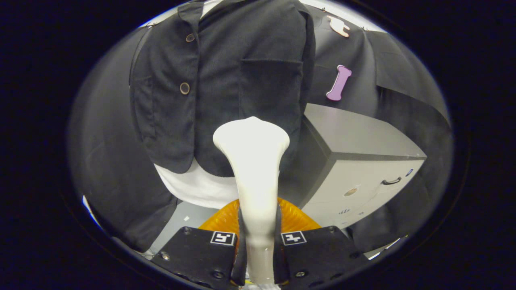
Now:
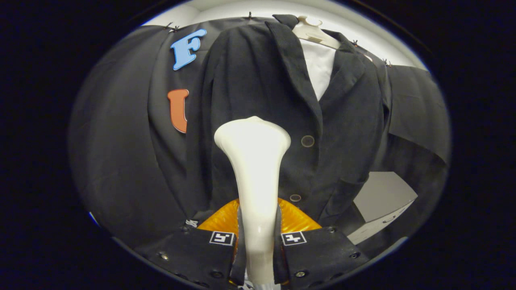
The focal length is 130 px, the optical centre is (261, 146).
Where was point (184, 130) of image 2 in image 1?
hidden
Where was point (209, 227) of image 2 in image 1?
on the gripper
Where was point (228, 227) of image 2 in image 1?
on the gripper
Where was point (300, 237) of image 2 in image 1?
on the gripper
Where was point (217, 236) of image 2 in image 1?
on the gripper
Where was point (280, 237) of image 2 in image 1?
on the gripper
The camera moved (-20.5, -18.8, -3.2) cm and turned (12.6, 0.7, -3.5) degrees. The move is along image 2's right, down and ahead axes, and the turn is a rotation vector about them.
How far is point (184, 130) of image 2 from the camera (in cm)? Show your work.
In image 1: hidden, so can't triangulate
Depth by eye ~ 68.9 cm
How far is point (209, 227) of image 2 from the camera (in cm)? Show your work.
In image 1: it moves with the camera, so can't triangulate
Depth by eye ~ 7.4 cm
